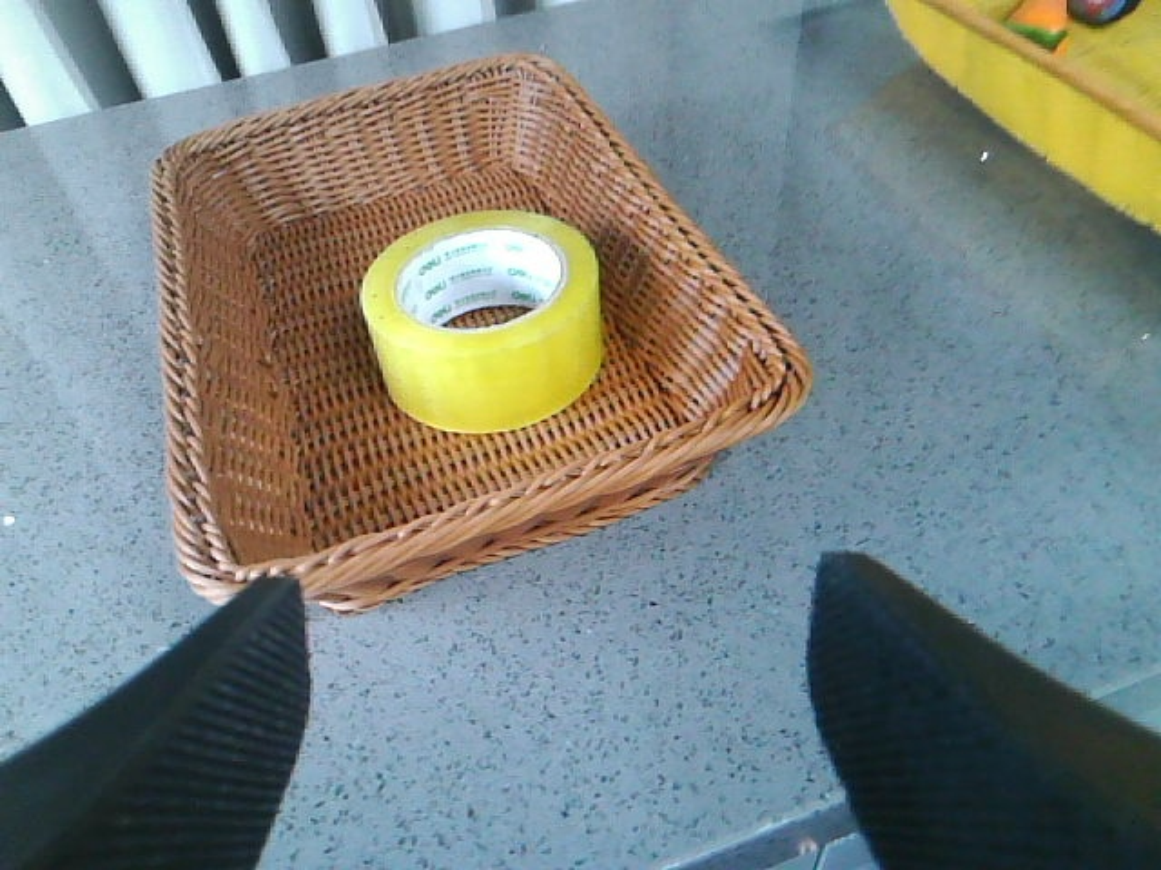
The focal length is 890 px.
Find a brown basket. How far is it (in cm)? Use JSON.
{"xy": [303, 479], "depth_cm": 39.2}
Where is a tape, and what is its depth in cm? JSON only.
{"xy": [505, 376], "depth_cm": 37.8}
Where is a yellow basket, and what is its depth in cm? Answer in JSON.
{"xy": [1082, 107], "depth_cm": 47.5}
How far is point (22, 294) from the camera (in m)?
0.523
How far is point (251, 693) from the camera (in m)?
0.092
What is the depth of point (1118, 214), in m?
0.498
